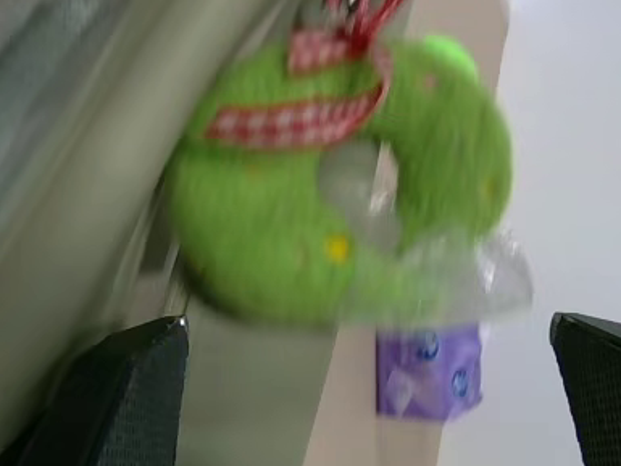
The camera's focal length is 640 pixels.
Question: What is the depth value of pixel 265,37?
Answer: About 110 mm

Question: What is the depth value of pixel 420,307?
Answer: About 112 mm

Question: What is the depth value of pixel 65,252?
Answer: About 80 mm

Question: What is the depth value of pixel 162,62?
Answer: About 89 mm

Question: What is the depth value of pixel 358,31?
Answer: About 121 mm

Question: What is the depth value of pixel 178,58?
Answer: About 90 mm

